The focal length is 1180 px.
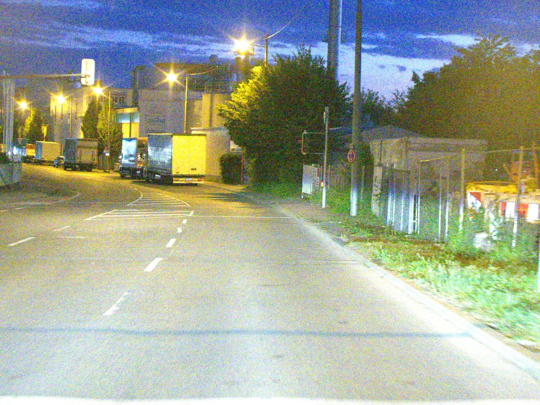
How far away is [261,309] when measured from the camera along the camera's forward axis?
44.2 ft

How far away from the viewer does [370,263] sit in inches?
831

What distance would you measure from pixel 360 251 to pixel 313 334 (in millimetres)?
12261

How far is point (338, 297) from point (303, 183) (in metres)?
49.8

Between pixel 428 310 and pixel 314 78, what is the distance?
51644 millimetres

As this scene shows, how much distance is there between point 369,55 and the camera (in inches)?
1607

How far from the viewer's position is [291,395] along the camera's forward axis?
819cm

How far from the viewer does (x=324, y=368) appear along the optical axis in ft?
31.0

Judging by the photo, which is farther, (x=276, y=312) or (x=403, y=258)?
(x=403, y=258)

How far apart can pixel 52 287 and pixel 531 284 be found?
628cm

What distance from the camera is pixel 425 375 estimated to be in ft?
30.2

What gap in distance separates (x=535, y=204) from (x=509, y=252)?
287 cm

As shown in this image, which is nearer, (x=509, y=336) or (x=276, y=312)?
(x=509, y=336)

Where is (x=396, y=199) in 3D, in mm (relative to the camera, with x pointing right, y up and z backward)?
(3762, 98, -35111)

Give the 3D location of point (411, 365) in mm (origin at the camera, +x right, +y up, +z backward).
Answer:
(1157, -1330, -9690)

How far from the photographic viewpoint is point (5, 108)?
7014cm

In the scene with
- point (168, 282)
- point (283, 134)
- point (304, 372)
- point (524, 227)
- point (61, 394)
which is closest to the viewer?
point (61, 394)

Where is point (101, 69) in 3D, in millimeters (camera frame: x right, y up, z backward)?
(-7137, 5608, -49917)

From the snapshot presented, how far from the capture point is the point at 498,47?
73670mm

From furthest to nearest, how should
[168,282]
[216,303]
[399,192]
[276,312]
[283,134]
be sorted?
[283,134] → [399,192] → [168,282] → [216,303] → [276,312]

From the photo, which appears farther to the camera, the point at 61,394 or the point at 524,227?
the point at 524,227

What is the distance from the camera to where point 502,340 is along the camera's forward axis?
1058cm

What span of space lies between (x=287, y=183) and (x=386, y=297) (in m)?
53.8
